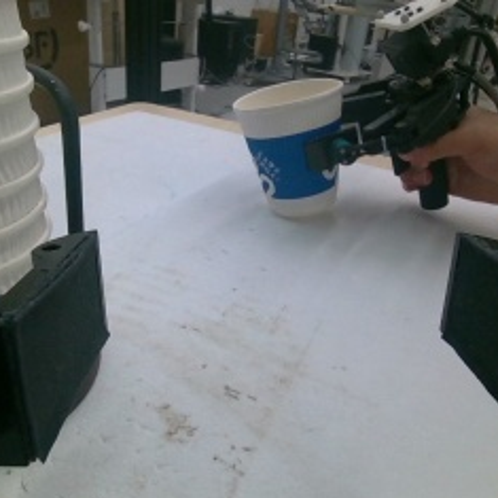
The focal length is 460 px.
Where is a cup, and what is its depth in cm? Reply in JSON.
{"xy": [291, 111], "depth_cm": 32.6}
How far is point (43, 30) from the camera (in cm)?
225.2
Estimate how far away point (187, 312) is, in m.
0.26
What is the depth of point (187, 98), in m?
2.83
